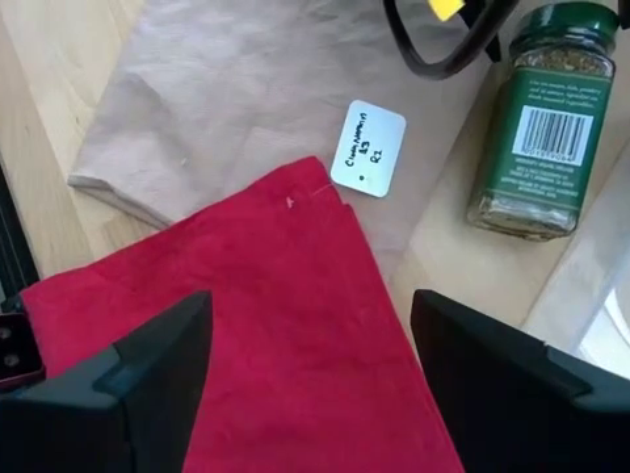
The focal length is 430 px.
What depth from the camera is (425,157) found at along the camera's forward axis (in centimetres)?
25.0

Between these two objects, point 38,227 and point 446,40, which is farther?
point 38,227

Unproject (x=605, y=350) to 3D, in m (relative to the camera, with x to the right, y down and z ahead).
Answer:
(0.146, 0.057, 0.228)

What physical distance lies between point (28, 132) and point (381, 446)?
0.33 metres

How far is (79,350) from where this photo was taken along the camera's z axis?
253mm

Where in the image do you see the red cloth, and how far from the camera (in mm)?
(289, 327), 245 mm

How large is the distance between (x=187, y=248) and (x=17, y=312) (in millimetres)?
126

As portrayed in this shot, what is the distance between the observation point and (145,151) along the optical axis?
0.27 metres

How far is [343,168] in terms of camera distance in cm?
24.6

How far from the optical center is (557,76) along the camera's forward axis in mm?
207

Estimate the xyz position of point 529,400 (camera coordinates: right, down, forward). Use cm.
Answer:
(3.3, 2.6, 7.0)

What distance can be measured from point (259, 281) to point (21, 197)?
0.20 meters

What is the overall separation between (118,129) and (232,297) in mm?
141

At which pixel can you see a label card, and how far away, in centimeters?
(366, 149), 24.9 centimeters

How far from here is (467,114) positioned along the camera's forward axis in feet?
0.82

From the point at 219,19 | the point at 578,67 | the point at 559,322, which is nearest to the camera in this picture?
the point at 578,67

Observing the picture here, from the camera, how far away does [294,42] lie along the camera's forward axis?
0.889ft

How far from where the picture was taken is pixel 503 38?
0.831 ft

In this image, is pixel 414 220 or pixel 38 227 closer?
pixel 414 220
